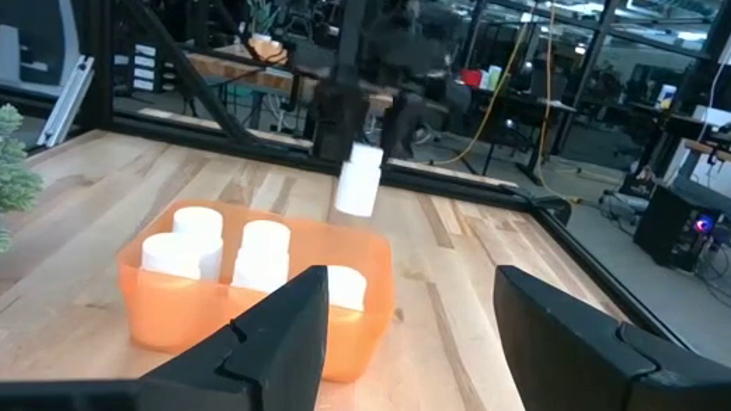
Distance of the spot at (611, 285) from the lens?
About 22.3 inches.

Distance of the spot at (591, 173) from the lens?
About 162.9 inches.

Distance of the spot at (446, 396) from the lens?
About 13.2 inches.

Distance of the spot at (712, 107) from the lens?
About 117.8 inches.

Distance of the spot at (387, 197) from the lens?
About 28.5 inches.

